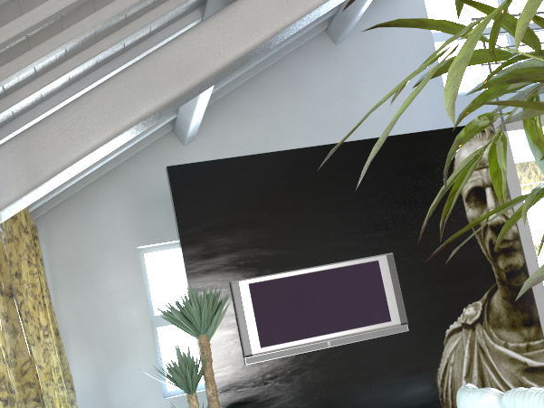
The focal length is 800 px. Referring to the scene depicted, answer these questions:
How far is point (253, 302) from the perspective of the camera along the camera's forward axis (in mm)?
6136

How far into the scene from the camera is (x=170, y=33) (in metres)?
5.46

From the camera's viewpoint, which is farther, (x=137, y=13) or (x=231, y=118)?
(x=231, y=118)

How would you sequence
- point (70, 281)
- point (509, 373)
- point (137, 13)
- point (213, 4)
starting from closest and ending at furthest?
point (137, 13)
point (213, 4)
point (509, 373)
point (70, 281)

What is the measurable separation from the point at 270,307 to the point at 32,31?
2.93m

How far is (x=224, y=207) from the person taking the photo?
6.30 metres

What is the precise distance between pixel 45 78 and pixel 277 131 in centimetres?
376

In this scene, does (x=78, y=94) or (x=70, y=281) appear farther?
(x=70, y=281)

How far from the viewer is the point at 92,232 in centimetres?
772

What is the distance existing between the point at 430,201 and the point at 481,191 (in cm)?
49

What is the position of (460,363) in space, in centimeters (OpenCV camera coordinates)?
(152, 129, 641)

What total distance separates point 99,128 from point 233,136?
3.64m

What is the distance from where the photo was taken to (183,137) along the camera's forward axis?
7868 mm

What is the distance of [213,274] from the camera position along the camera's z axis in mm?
6171

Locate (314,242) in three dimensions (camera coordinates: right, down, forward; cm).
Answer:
(34, 31, 638)

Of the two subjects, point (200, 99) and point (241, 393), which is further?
point (200, 99)

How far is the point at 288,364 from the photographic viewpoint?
6.14 meters

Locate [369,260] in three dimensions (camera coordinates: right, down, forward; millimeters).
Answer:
(782, 457, 6381)

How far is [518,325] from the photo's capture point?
657 centimetres

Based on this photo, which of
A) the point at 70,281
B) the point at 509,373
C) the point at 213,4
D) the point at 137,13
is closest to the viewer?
the point at 137,13

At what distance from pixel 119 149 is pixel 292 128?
1875 millimetres

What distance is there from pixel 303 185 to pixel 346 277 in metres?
0.81

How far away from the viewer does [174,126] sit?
7992 millimetres
